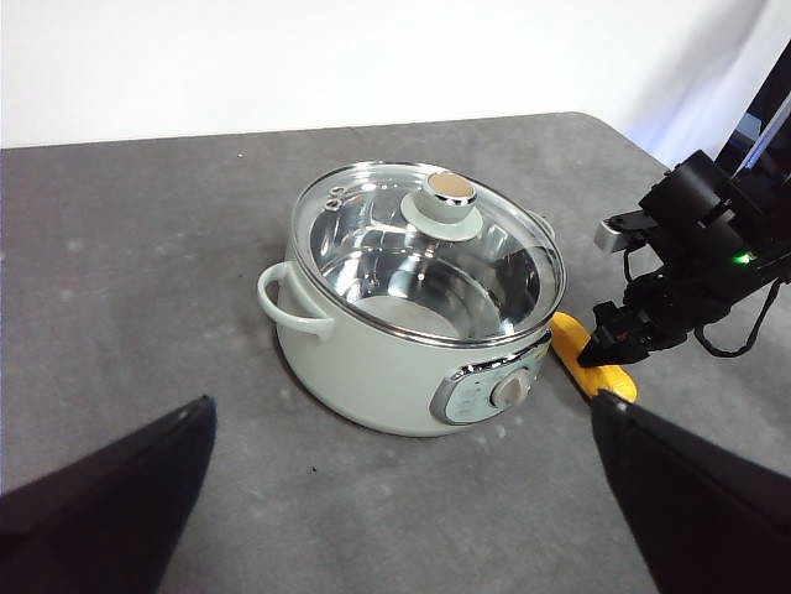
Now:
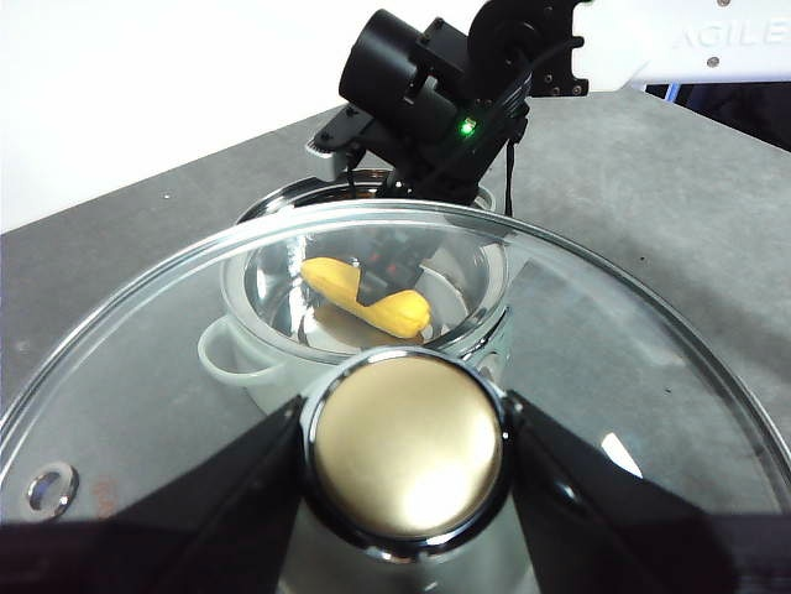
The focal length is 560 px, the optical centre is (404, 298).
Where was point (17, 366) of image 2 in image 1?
[65, 263]
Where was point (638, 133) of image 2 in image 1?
hidden
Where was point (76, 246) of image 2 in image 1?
[145, 174]
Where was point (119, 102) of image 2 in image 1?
[226, 56]
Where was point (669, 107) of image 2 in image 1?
hidden
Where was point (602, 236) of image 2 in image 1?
hidden
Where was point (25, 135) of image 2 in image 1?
[133, 58]
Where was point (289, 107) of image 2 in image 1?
[372, 110]
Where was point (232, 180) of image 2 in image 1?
[304, 158]
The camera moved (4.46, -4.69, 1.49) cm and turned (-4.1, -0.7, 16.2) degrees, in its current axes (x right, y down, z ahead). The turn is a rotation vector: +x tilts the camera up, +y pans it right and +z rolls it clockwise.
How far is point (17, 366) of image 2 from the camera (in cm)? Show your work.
Same point in image 1: (65, 263)
Lens distortion: small
Corrected for the turn = (65, 263) rotated by (4.1, 0.7, -16.2) degrees = (72, 318)
Disparity in x = 72 − 17 = 55 px
Pixels from centre = 72 − 404 = -332 px
Depth = (focal length × move right − pixels from centre × move ahead) / disparity = (560 × 4.46 − (-332) × 1.49) / 55 = (2497.6 − (-494.68)) / 55 = 2992.28 / 55 = 54.4 cm
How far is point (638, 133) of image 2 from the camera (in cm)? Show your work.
Same point in image 1: hidden, so can't triangulate
Estimated depth ≈ 86.1 cm
